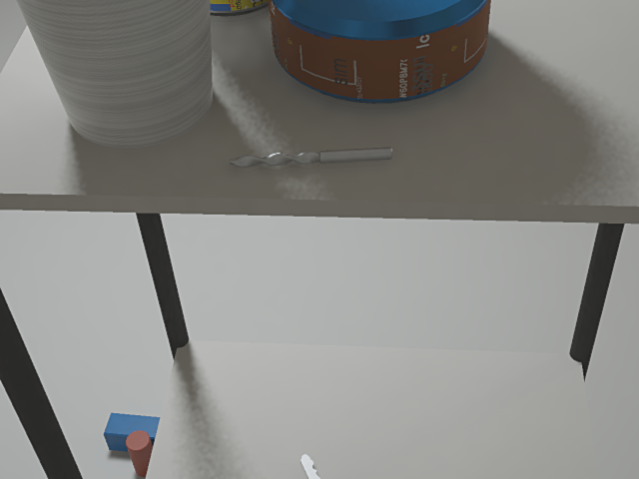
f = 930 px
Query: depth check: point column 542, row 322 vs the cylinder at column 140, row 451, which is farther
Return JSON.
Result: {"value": "point column 542, row 322"}
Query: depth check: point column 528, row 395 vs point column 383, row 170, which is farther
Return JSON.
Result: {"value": "point column 528, row 395"}
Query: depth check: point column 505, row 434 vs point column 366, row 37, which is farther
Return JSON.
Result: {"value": "point column 505, row 434"}
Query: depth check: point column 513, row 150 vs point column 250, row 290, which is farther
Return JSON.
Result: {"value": "point column 250, row 290"}
